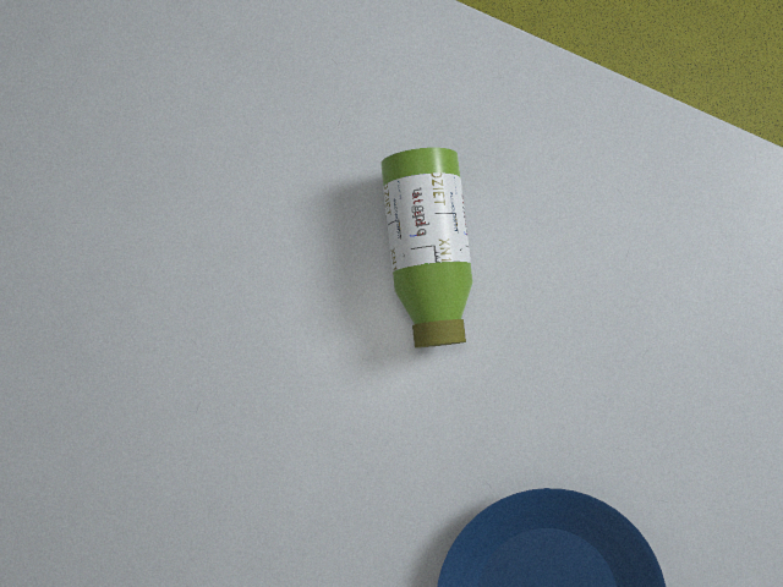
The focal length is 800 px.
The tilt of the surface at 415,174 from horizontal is 12°.
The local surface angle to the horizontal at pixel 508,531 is 27°.
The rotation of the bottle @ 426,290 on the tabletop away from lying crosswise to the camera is 84°.
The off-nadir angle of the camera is 6°.
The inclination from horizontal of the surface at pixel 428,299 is 28°.
